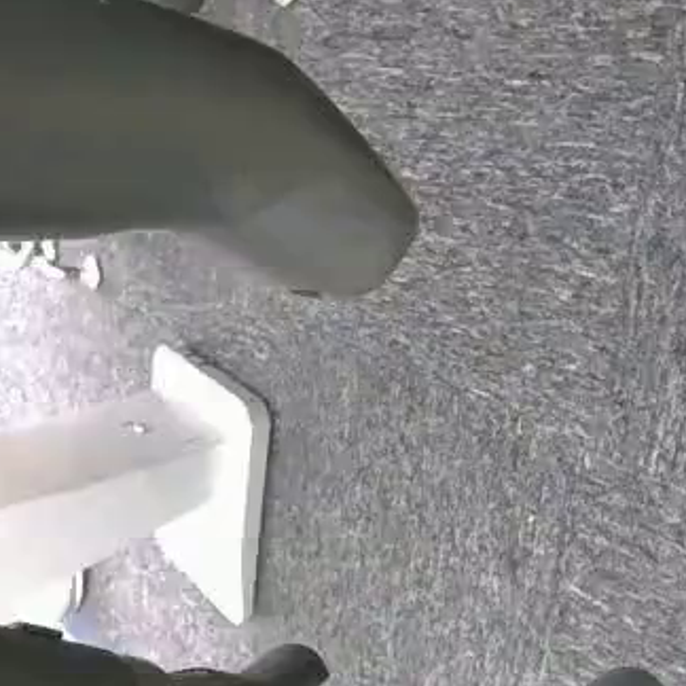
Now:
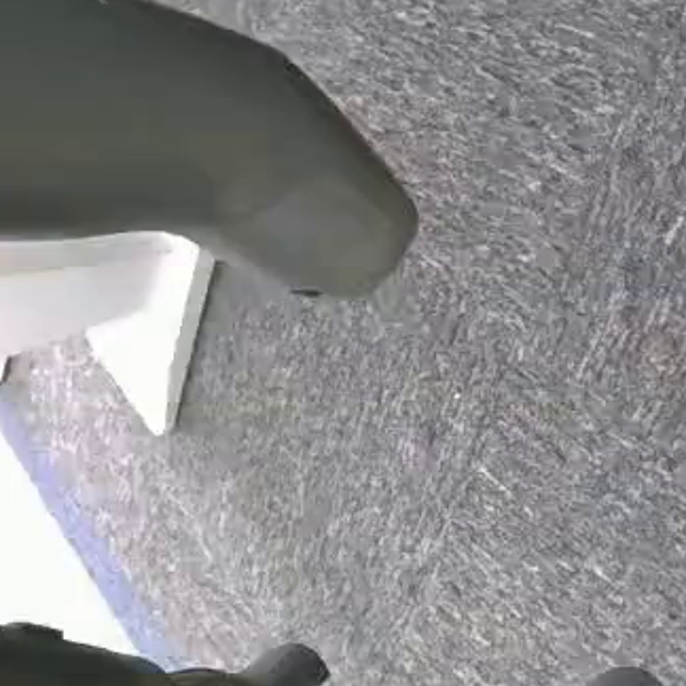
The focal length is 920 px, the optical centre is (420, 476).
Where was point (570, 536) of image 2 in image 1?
[680, 638]
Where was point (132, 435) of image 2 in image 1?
[213, 629]
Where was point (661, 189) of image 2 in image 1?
out of view
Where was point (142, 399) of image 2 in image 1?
[218, 591]
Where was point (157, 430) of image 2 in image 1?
[237, 619]
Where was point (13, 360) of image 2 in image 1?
[89, 577]
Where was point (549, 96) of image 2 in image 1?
[563, 209]
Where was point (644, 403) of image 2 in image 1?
out of view
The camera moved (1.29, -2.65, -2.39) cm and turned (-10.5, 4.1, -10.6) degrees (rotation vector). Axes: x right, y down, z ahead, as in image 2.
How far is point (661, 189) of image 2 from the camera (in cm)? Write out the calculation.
In image 1: out of view, so can't triangulate
Depth ≈ 67.1 cm
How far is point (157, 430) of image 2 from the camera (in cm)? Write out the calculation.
In image 1: (237, 619)
Lens distortion: small
Corrected for the turn = (237, 619) rotated by (10.5, -4.1, 10.6) degrees = (162, 409)
Shift in y = 409 - 430 = -21 px
Pixels from centre = 409 - 476 = -67 px
Depth = (focal length × move down - pixels from centre × move ahead) / shift = (920 × (-2.65) - (-67) × (-2.39)) / (-21) = (-2438 - 160.13) / (-21) = -2598.13 / (-21) = 123.7 cm
